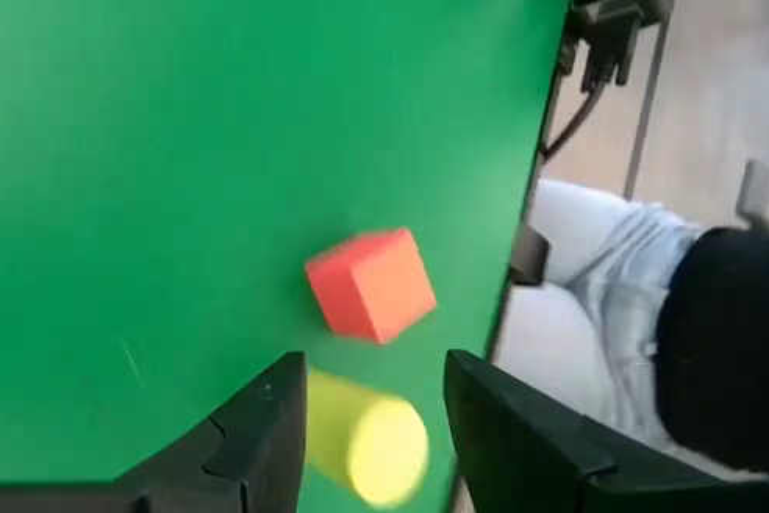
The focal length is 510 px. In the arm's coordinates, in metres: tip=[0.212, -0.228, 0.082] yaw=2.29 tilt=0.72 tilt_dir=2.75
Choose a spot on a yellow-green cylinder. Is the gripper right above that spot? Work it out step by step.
Yellow-green cylinder: pixel (363, 443)
Going straight down, the gripper lands at: (211, 332)
Gap right in the picture ≈ 0.015 m
Gap up in the picture ≈ -0.025 m
Picture right, in the arm's axes = (cos(yaw), sin(yaw)) = (cos(2.29), sin(2.29)) = (-0.659, 0.752)
Picture up, in the arm's axes = (-sin(yaw), cos(yaw)) = (-0.752, -0.659)
Move = gap right · picture right + gap up · picture up = 0.015 · (-0.659, 0.752) + (-0.025) · (-0.752, -0.659) = (0.009, 0.028) m
Target = tip + move = (0.212, -0.228) + (0.009, 0.028) = (0.221, -0.200) m
Distance to move = √(0.009² + 0.028²) = 0.029 m
Lined up (within 0.02 m)? 0.029 ≥ 0.02, so no
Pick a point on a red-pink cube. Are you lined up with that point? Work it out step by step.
Red-pink cube: pixel (371, 285)
Going straight down, the gripper lands at: (211, 332)
Gap right in the picture ≈ 0.043 m
Gap up in the picture ≈ 0.016 m
Picture right, in the arm's axes = (cos(yaw), sin(yaw)) = (cos(2.29), sin(2.29)) = (-0.659, 0.752)
Picture up, in the arm's axes = (-sin(yaw), cos(yaw)) = (-0.752, -0.659)
Move = gap right · picture right + gap up · picture up = 0.043 · (-0.659, 0.752) + 0.016 · (-0.752, -0.659) = (-0.040, 0.022) m
Target = tip + move = (0.212, -0.228) + (-0.040, 0.022) = (0.172, -0.206) m
Distance to move = √((-0.040)² + 0.022²) = 0.046 m
Lined up (within 0.02 m)? 0.046 ≥ 0.02, so no
